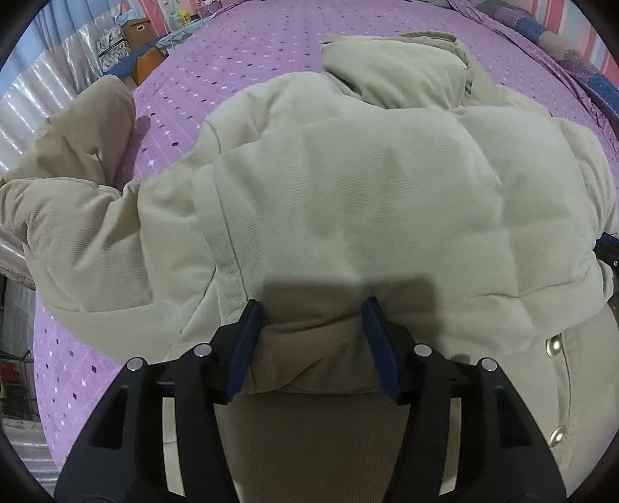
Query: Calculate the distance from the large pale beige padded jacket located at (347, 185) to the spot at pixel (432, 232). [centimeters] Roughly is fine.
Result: Approx. 4cm
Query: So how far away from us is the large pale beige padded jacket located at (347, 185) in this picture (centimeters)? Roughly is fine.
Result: Approx. 11cm
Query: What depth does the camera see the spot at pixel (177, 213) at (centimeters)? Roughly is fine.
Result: Approx. 14cm
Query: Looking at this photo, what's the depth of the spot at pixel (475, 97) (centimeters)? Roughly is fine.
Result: Approx. 16cm
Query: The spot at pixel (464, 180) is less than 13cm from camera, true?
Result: Yes
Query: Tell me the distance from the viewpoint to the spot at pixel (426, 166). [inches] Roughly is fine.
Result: Approx. 4in
